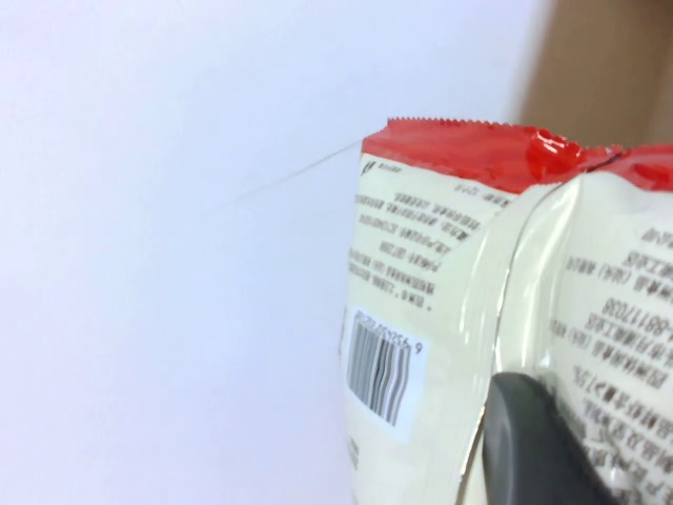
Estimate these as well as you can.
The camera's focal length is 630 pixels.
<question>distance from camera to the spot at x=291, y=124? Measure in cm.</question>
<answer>That's 43 cm.</answer>
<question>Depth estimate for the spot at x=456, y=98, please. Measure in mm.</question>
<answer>Looks like 461 mm.</answer>
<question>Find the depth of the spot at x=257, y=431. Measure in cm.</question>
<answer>It's roughly 44 cm from the lens.</answer>
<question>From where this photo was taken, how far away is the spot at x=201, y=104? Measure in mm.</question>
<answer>Maybe 409 mm.</answer>
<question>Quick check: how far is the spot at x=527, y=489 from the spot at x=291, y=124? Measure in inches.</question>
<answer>Somewhere around 15 in.</answer>
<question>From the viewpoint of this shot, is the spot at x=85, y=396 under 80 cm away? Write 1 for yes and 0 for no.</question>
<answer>1</answer>
